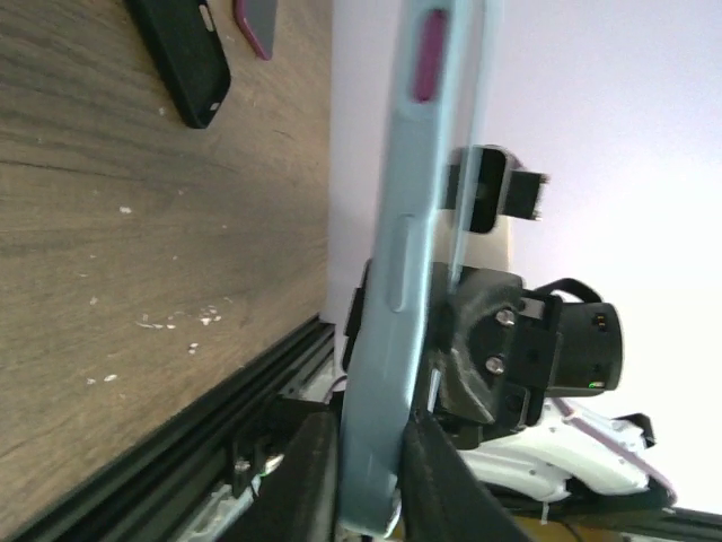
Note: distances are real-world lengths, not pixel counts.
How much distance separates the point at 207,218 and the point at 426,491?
1.149ft

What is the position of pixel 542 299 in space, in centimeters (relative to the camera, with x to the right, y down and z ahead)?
(8.8, 1.2, 22.0)

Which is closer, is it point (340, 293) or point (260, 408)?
point (260, 408)

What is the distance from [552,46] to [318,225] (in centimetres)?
46.3

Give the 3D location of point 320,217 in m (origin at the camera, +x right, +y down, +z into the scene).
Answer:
(-0.071, -0.091, 0.701)

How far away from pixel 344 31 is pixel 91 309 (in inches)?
26.36

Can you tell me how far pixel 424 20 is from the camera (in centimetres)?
8.2

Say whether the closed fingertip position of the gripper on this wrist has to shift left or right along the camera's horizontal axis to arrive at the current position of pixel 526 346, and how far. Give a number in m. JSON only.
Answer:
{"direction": "right", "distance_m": 0.076}

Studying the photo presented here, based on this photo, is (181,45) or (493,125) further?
(493,125)

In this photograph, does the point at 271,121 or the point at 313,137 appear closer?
the point at 271,121

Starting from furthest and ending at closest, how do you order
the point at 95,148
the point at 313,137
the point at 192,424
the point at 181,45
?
the point at 313,137 > the point at 192,424 > the point at 181,45 > the point at 95,148

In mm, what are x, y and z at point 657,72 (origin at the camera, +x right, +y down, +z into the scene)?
(445, -308, 667)

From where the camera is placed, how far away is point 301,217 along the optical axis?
60.9 cm

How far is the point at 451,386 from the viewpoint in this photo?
0.542ft

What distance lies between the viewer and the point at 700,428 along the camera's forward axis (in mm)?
710

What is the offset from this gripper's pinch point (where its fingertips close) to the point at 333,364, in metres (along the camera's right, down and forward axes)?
(-0.059, 0.127, 0.710)

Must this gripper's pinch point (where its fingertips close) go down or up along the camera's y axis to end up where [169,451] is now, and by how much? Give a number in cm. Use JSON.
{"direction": "down", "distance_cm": 10.1}

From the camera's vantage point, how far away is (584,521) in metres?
0.464

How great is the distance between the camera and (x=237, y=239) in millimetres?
427

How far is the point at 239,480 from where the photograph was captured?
0.429m

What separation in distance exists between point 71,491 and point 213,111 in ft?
0.919

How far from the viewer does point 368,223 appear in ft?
2.555

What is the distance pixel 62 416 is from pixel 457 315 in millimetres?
226

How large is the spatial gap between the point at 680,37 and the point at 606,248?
32.9 cm

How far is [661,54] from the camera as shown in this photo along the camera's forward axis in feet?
2.179

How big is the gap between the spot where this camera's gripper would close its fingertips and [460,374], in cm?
6.9

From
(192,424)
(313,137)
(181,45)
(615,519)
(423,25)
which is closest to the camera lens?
(423,25)
